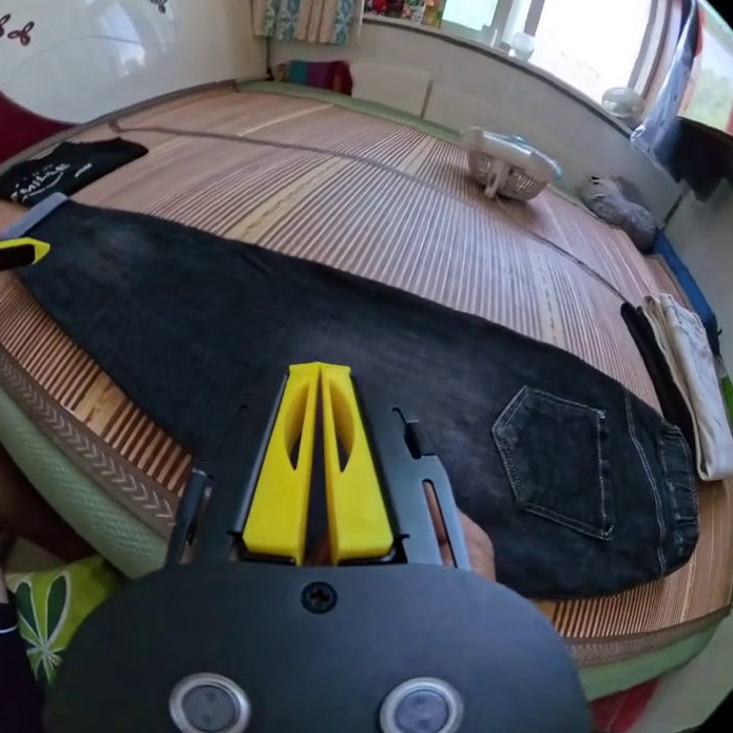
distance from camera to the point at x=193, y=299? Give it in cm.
35.5cm
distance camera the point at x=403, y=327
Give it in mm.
420mm
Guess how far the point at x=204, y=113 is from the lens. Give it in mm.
926mm
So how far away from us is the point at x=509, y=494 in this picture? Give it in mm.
319mm
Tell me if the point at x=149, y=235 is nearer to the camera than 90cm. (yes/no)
Yes
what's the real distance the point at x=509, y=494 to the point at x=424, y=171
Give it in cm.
98.7cm
